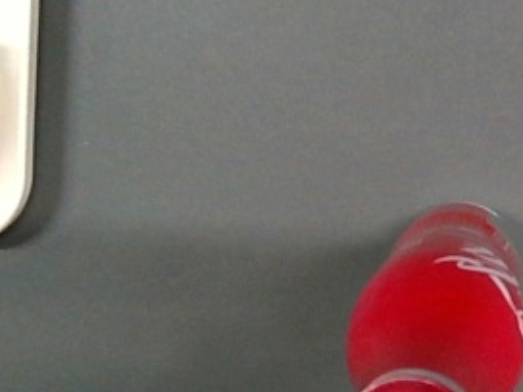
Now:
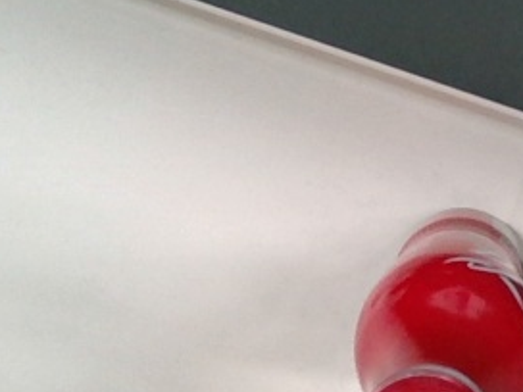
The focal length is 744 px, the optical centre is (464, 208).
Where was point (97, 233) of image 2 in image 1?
out of view
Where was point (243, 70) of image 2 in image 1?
out of view
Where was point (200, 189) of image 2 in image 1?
out of view
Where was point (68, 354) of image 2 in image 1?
out of view
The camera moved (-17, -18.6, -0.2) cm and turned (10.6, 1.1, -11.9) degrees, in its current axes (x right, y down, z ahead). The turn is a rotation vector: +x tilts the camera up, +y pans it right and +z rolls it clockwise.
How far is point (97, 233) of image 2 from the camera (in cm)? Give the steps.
In image 1: out of view, so can't triangulate
Depth ~ 32.6 cm
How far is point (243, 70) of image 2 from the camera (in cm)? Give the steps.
In image 1: out of view, so can't triangulate
Depth ~ 32.8 cm
